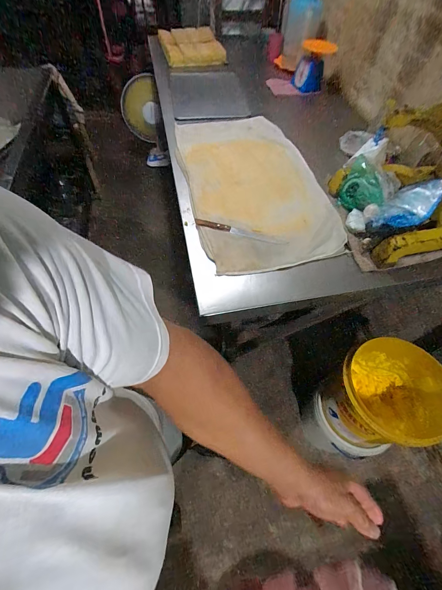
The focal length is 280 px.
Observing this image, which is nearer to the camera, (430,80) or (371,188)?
(371,188)

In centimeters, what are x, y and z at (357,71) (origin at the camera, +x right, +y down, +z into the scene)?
(70.7, -115.8, 143.5)

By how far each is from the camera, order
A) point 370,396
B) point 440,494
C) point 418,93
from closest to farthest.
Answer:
1. point 370,396
2. point 440,494
3. point 418,93

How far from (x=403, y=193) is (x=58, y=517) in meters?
1.01

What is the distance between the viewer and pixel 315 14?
1.38m

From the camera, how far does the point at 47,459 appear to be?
6.18 inches

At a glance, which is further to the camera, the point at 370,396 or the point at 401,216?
the point at 370,396

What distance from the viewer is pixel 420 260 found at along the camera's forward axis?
2.511 feet

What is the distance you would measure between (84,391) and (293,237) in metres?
0.75

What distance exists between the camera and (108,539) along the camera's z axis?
22.1cm

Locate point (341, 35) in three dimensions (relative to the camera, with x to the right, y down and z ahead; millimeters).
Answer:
(567, -1220, 1301)

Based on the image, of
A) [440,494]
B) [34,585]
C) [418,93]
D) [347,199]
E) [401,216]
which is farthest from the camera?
[418,93]

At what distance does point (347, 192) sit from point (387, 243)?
9.38 inches

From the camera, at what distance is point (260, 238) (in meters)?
0.80

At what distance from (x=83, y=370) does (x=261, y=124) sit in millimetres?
1239

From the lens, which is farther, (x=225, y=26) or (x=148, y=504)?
(x=225, y=26)

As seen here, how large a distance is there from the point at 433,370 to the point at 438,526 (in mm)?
684

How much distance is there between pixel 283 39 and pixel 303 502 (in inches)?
79.04

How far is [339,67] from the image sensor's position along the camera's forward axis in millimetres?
1431

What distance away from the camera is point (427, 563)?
99.1cm

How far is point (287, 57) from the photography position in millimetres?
1584

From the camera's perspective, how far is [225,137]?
1138 millimetres

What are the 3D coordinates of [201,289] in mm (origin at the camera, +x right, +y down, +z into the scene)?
(-53, -15, 748)
